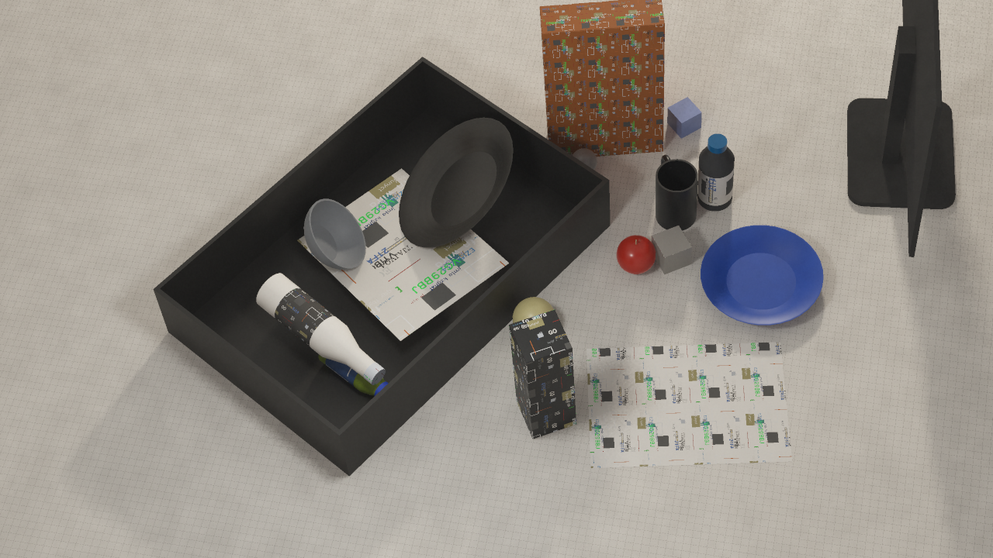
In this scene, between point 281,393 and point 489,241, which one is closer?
point 281,393

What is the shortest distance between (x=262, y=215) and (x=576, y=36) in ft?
1.87

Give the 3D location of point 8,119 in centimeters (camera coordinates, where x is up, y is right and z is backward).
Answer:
(27.1, -83.0, -347.1)

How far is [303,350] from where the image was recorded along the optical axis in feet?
10.38

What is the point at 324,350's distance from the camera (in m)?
3.06

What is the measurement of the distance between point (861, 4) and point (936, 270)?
22.18 inches

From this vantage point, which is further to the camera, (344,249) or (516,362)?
(344,249)

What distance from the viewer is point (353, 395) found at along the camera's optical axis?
311.2 cm

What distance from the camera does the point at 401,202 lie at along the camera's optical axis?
10.709 ft

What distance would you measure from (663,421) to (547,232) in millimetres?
395

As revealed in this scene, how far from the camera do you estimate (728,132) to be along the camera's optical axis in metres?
3.36

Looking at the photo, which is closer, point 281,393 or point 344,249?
point 281,393

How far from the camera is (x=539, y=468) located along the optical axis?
3.02 meters

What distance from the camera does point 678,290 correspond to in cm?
319.0

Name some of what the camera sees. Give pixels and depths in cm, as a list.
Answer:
- plate (762,275): 319.1 cm

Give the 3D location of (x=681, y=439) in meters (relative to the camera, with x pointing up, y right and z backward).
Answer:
(-0.239, 0.276, -3.037)

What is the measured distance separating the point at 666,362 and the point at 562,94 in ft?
1.50

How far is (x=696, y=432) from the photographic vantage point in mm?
3043
